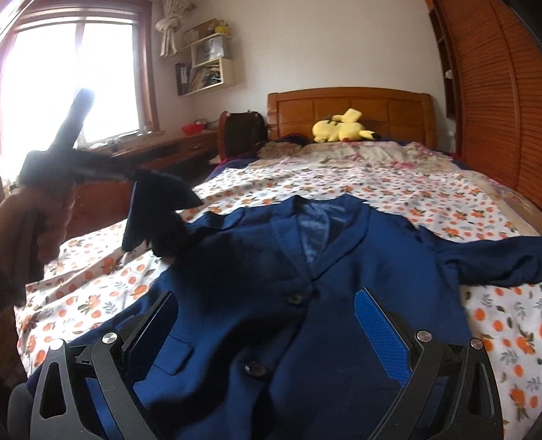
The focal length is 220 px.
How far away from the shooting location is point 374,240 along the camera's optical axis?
14.55 inches

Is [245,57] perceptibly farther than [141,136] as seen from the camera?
Yes

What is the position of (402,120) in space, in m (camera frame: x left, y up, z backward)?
(-1.084, 0.834, -1.427)

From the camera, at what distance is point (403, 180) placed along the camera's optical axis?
727 millimetres

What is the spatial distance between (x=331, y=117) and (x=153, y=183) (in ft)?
5.638

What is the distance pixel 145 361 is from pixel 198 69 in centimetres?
242.2

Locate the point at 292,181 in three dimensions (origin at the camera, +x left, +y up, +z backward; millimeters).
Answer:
(-83, 147, -827)

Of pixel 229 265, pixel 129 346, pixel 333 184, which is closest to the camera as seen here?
pixel 129 346

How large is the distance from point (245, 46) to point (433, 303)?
2.424m

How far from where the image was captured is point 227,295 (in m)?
0.280

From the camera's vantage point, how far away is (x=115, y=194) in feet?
3.378

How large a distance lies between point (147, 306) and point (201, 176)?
4.110 ft

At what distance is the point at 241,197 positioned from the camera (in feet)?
2.280

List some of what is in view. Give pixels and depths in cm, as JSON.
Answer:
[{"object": "jacket", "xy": [338, 272], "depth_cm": 31.0}, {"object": "headboard", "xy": [349, 105], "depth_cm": 156.6}]

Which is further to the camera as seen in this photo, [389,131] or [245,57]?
[245,57]

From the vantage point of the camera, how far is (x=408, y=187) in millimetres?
660

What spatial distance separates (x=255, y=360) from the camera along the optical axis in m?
0.183

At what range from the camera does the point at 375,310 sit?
3.27 inches
